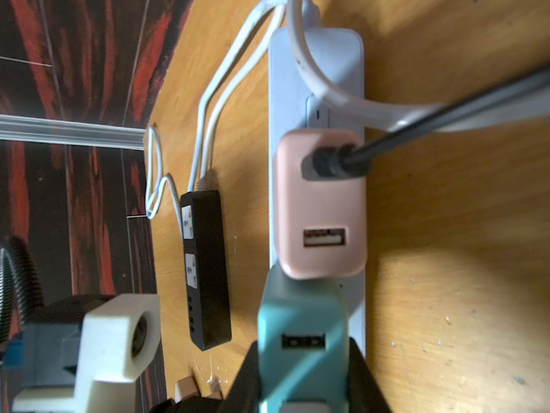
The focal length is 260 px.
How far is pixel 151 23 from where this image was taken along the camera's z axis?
41.3 centimetres

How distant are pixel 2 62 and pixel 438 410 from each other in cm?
67.4

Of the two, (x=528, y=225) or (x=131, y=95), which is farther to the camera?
(x=131, y=95)

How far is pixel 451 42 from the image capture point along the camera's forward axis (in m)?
0.10

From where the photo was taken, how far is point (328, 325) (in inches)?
2.82

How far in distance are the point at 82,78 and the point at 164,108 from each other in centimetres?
16.6

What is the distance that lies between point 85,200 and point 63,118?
17.4 centimetres

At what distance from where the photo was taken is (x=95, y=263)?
64.9 centimetres

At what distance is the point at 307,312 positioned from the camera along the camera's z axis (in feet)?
0.24

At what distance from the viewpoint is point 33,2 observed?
359 millimetres

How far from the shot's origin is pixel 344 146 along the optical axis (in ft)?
0.23

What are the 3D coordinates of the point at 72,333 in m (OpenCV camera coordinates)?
(-0.084, 0.049, 0.118)

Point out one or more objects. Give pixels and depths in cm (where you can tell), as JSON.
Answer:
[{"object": "teal charger", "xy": [300, 329]}, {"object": "black power strip", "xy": [205, 267], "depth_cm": 28.4}, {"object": "white power strip", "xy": [321, 60]}, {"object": "black cable", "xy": [444, 121]}, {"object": "pink charger", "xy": [320, 206], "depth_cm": 7.5}]

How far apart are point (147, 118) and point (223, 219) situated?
1.652 feet

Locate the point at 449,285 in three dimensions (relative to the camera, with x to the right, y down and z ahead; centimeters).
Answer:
(7.3, 3.1, 10.5)

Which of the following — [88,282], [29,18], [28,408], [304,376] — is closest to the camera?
[304,376]

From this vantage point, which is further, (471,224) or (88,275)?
(88,275)

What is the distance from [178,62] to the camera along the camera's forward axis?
40.8 cm
